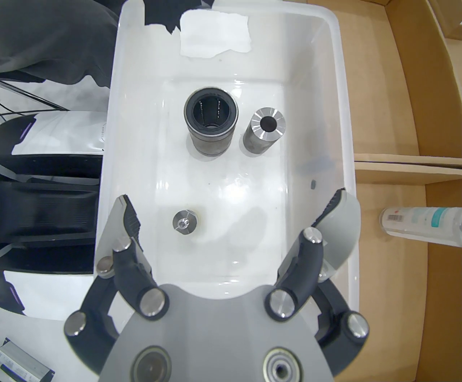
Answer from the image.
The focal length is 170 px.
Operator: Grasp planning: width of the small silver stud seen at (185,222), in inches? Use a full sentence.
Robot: For the small silver stud seen at (185,222), the width is 0.9 in.
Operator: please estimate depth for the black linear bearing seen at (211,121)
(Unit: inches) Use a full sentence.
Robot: From where the picture was taken, the black linear bearing seen at (211,121) is about 8.5 in away.
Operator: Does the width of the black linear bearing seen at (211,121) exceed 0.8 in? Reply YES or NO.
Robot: YES
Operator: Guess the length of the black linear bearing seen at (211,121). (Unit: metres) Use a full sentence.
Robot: The maximum extent of the black linear bearing seen at (211,121) is roughly 0.074 m.
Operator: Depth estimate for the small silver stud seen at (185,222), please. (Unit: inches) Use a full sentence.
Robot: Relative to the camera, the small silver stud seen at (185,222) sits at a depth of 6.6 in.
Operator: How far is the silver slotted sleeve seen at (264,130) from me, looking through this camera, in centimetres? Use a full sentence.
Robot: The silver slotted sleeve seen at (264,130) has a depth from the camera of 19.2 cm.
